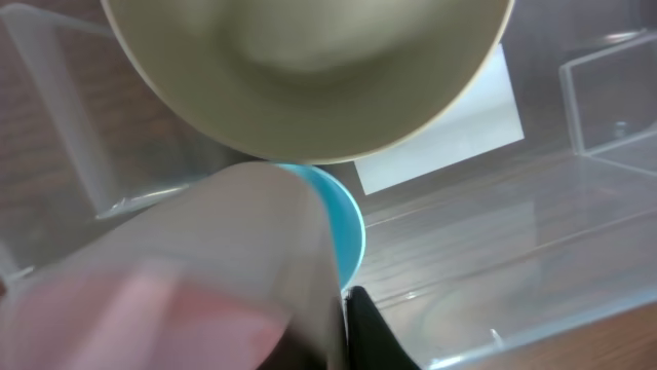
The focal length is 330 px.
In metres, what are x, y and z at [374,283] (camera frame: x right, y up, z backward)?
(0.034, -0.076, -0.262)

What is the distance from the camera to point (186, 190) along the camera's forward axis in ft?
0.75

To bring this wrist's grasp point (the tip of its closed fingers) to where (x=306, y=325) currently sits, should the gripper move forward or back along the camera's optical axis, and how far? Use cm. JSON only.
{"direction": "back", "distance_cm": 2.4}

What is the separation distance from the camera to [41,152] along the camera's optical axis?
0.755 feet

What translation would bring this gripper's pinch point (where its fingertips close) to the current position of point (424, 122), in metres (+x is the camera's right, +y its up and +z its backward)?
(0.041, 0.061, -0.048)

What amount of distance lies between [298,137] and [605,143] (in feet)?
0.80

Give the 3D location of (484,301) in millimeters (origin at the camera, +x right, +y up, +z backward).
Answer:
(125, -94, -271)

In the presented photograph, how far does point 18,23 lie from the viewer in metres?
0.21

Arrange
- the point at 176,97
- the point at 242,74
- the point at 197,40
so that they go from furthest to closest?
the point at 242,74
the point at 197,40
the point at 176,97

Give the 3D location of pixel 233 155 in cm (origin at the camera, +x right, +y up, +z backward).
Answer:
(-7.0, 2.2, -23.8)

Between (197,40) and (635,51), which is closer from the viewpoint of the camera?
(197,40)

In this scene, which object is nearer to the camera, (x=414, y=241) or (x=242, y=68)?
(x=242, y=68)

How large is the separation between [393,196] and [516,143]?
0.10m

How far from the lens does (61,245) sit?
0.24 m

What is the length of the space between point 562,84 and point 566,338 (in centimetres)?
21.1

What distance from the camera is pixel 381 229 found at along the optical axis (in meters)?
0.25

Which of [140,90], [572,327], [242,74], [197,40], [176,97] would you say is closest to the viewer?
[176,97]

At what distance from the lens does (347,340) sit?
0.212 ft

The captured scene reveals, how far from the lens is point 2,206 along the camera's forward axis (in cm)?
23.5

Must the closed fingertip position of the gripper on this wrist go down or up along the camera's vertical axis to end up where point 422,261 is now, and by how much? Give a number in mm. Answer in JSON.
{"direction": "down", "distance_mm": 25}

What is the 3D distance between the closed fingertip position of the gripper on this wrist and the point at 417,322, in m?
0.20

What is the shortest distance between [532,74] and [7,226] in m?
0.39

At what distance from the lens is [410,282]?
0.864 ft

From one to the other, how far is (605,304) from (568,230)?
78mm

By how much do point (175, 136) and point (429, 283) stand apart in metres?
0.22

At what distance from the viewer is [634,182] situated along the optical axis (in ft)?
0.85

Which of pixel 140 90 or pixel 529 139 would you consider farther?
pixel 529 139
